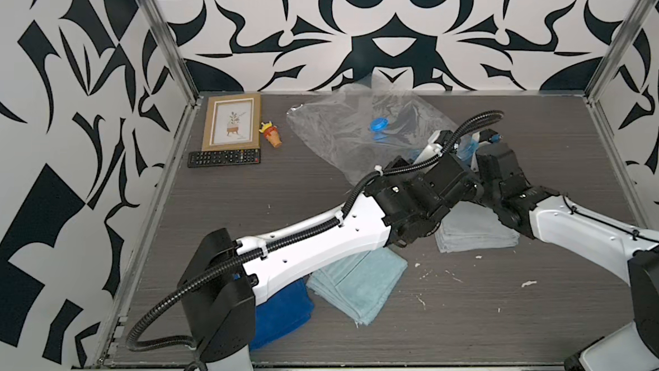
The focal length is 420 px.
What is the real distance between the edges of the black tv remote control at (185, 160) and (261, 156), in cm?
18.2
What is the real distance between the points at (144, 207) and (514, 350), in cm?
88.9
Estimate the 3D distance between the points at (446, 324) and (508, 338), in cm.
12.0
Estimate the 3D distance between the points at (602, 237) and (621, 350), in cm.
16.9
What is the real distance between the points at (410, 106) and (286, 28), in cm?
38.6
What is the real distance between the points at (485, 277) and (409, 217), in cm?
45.3
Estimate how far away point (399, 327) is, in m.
0.833
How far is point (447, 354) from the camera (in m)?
0.803
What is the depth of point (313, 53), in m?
1.165
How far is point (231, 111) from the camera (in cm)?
116.8
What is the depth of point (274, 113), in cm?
118.8
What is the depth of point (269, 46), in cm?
114.3
